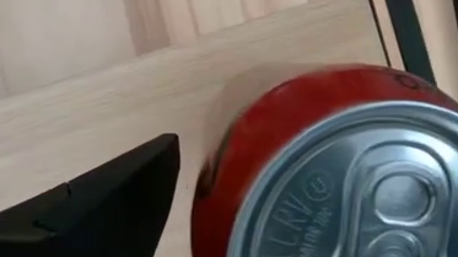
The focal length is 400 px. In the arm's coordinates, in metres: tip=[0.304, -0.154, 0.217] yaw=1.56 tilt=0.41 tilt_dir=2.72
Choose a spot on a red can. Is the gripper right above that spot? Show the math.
Red can: pixel (361, 187)
Spot straight below the gripper: (322, 147)
Offset right in the picture ≈ -0.003 m
Offset up in the picture ≈ -0.001 m
Picture right, in the arm's axes = (cos(yaw), sin(yaw)) = (cos(1.56), sin(1.56)) = (0.011, 1.000)
Picture up, in the arm's axes = (-sin(yaw), cos(yaw)) = (-1.000, 0.011)
Move = offset right · picture right + offset up · picture up = -0.003 · (0.011, 1.000) + (-0.001) · (-1.000, 0.011) = (0.001, -0.003) m
Target = tip + move = (0.304, -0.154) + (0.001, -0.003) = (0.305, -0.157) m
Distance to move = √(0.001² + (-0.003)²) = 0.003 m
Lined up (within 0.02 m)? 0.003 < 0.02, so yes
